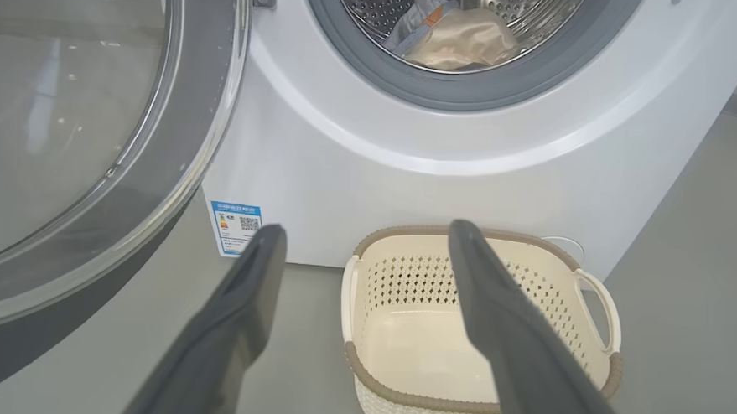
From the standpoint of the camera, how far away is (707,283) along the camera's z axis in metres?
0.647

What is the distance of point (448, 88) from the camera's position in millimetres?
426

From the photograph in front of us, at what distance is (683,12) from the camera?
0.348 metres

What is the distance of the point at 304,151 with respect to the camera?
0.468 metres

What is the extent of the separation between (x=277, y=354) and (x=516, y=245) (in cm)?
32.9

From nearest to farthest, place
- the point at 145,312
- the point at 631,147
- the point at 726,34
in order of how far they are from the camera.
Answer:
1. the point at 726,34
2. the point at 631,147
3. the point at 145,312

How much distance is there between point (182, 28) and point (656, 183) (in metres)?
0.513

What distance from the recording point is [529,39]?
0.448 metres

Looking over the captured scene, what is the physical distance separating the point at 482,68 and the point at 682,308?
0.481 m

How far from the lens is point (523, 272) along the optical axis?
54.3 cm

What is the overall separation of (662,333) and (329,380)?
0.465 meters

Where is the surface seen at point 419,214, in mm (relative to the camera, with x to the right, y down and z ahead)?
(66, 9, 524)

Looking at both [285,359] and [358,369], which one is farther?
[285,359]

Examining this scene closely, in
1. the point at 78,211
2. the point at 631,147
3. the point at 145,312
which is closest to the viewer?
the point at 78,211

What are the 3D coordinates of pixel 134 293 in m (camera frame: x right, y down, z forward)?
(-0.316, 0.117, 0.573)

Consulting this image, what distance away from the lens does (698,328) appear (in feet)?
1.929

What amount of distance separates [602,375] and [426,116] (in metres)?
0.323

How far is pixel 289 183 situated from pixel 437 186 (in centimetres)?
18.0

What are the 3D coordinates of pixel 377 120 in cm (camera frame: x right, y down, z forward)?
(1.1, -9.7, 45.2)

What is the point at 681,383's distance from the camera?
0.528 m

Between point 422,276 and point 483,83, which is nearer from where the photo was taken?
point 483,83

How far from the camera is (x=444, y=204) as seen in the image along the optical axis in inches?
20.12
